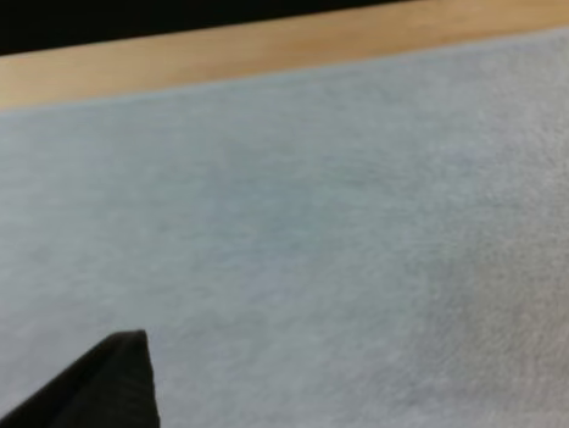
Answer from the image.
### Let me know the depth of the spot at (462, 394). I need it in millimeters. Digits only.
319

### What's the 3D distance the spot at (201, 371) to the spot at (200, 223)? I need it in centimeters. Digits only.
7.7

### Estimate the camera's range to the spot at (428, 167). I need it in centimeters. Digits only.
36.5

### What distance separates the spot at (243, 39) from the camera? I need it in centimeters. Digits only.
43.2

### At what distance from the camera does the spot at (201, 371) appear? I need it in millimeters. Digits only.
358

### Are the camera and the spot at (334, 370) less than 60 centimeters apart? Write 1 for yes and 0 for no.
1

